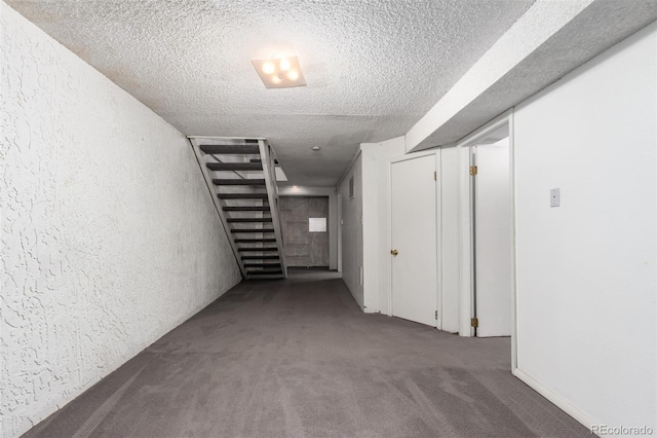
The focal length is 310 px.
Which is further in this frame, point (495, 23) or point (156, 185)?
point (156, 185)

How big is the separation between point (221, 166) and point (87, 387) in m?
2.84

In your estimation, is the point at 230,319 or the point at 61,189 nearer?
the point at 61,189

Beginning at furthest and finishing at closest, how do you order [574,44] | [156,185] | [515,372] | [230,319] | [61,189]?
[230,319] → [156,185] → [515,372] → [61,189] → [574,44]

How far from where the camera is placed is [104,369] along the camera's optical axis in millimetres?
2152

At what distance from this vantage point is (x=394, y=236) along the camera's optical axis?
12.3ft

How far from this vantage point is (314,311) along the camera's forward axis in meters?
3.98

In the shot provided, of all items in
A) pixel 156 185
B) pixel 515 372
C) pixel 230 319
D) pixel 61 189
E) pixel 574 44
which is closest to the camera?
pixel 574 44

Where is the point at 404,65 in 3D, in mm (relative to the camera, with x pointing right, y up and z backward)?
(511, 1026, -2043)

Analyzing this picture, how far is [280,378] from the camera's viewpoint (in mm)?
2119

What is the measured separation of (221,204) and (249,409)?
3366 mm

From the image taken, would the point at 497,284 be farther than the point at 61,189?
Yes

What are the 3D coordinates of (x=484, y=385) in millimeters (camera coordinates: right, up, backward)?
(1036, -1104, -2035)

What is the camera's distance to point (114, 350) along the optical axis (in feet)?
7.43

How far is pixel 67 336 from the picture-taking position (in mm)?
1849

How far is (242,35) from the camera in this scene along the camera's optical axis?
68.1 inches

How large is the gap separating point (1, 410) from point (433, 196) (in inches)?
137

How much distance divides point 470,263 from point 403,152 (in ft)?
4.86

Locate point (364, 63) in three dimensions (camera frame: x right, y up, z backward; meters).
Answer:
(0.24, 1.03, -2.02)

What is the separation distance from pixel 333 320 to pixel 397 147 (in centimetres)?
221

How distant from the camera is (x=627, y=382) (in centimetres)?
140

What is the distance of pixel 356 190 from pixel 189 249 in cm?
239

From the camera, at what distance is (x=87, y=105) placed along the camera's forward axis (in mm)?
2041
